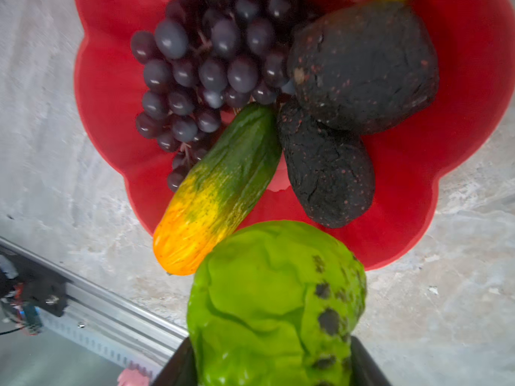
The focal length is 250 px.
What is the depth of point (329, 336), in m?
0.073
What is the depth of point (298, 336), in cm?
7.0
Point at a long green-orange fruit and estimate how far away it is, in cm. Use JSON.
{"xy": [219, 193], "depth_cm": 15.8}
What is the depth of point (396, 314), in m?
0.235
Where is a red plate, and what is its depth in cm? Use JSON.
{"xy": [465, 11], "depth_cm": 11.7}
